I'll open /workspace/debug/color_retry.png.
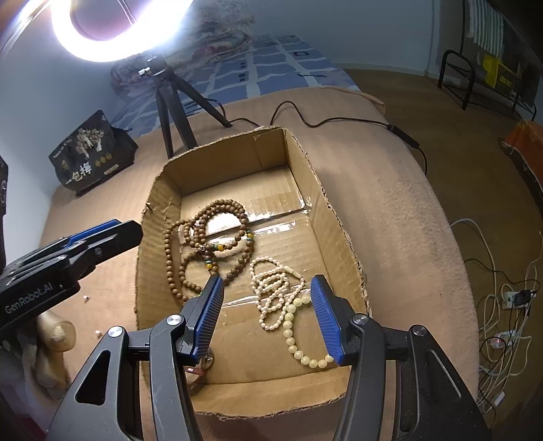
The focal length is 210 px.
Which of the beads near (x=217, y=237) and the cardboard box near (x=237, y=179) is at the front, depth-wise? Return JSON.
{"estimate": "beads"}
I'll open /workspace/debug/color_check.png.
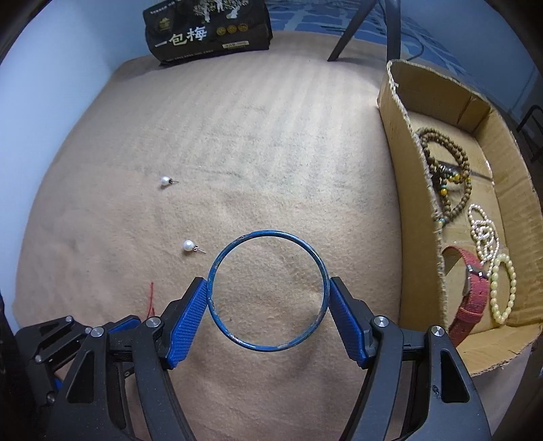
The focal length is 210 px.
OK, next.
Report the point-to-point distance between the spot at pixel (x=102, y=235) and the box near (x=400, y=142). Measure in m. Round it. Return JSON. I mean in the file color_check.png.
{"estimate_m": 0.29}
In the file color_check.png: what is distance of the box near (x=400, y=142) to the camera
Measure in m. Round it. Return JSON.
{"estimate_m": 0.12}
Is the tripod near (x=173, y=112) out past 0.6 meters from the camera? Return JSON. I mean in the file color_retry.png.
{"estimate": false}
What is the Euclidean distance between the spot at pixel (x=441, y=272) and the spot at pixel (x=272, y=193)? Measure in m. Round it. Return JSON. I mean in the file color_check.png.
{"estimate_m": 0.13}
